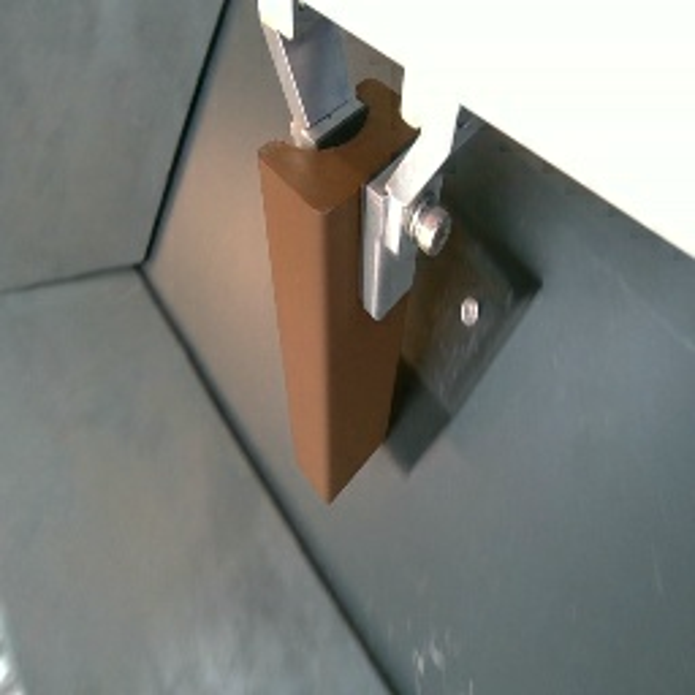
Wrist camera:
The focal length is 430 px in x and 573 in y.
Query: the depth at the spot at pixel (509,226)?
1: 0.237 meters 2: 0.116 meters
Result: 1
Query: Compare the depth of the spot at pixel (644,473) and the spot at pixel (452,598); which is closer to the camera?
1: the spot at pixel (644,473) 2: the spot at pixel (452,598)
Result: 1
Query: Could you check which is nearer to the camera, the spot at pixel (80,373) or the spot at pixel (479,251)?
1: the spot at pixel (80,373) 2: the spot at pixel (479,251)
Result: 2
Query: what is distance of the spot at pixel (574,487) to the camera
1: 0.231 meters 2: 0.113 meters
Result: 1
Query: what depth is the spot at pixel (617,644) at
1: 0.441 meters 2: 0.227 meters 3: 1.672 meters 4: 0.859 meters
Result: 2
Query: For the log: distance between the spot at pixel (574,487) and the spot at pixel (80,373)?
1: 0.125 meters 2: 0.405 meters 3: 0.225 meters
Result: 2
